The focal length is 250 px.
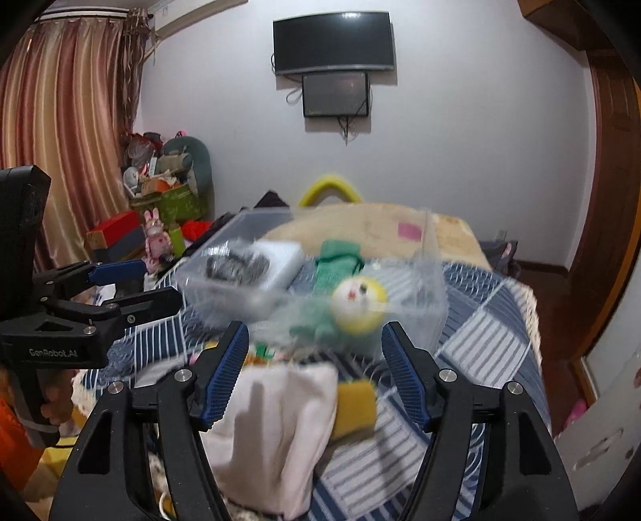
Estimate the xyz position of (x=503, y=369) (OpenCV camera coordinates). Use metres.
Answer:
(0.169, 0.091, 0.158)

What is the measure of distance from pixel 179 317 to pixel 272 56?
165.9 centimetres

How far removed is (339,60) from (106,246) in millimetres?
1566

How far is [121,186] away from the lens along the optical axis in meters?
1.352

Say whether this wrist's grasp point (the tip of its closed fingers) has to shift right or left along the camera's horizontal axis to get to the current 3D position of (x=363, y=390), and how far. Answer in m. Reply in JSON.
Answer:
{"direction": "right", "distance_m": 0.032}

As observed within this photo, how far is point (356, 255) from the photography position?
0.281 meters

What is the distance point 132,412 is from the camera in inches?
2.12

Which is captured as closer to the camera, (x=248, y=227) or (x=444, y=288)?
(x=444, y=288)

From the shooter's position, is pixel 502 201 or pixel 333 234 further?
pixel 502 201

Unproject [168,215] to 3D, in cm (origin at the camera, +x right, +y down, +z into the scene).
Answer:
(-94.1, -33.0, 138.7)

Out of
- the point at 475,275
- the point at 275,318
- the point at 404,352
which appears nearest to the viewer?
the point at 404,352

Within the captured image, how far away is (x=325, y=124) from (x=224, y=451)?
1.594m

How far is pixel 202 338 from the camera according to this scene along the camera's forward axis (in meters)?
0.250

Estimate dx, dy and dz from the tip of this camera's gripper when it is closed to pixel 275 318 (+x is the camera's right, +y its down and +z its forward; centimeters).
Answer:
(-3.3, 0.7, 7.5)

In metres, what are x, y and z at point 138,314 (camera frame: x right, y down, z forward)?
(-0.101, 0.028, 0.115)

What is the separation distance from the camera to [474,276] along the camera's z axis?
0.262 m

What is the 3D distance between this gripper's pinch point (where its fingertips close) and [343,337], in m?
0.071

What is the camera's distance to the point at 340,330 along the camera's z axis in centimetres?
18.8

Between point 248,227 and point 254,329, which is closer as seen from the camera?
point 254,329

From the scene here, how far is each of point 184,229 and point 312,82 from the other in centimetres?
110.2

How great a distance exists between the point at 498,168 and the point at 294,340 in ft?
5.643

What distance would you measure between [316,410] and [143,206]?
1.780 metres

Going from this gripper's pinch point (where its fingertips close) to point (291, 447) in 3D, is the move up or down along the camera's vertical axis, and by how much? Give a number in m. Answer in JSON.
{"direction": "down", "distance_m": 0.071}

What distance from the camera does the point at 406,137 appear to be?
1.283m

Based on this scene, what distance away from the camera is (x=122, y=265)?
175mm

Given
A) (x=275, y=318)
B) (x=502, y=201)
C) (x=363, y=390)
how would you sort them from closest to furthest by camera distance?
1. (x=363, y=390)
2. (x=275, y=318)
3. (x=502, y=201)

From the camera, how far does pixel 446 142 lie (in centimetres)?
122.3
